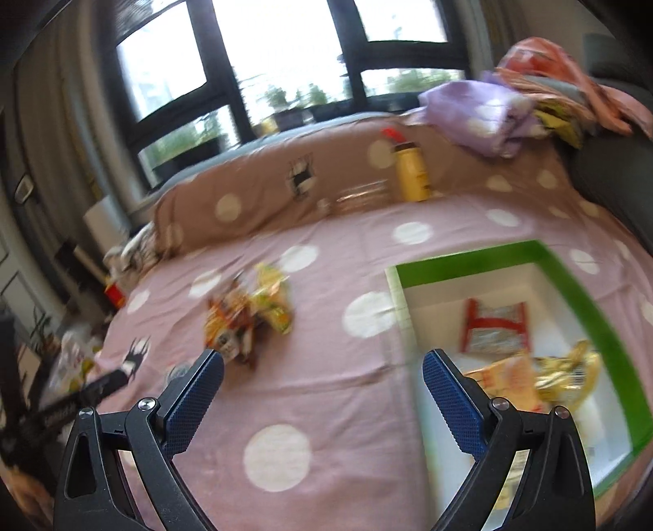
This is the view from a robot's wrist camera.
**Say whether the surface at <186, 341> sits closer to the lens than the surface at <297, 361> does.**
nope

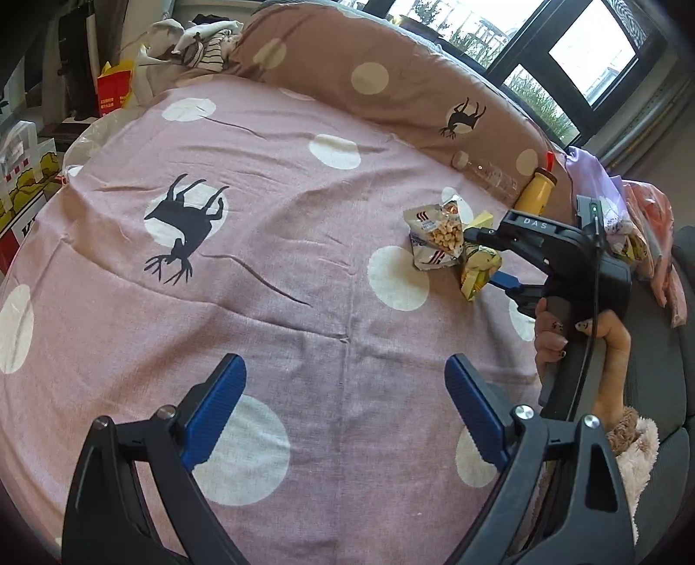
**Say whether the surface at <280, 403> sits closer to the lens than the surface at <342, 204> does.**
yep

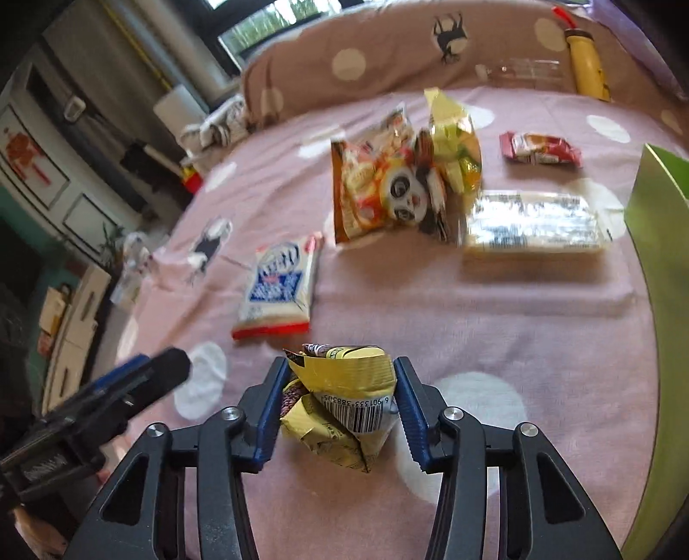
**Say whether the surface at <425, 92> sits closer to the lens than the surface at <261, 248> does.**
yep

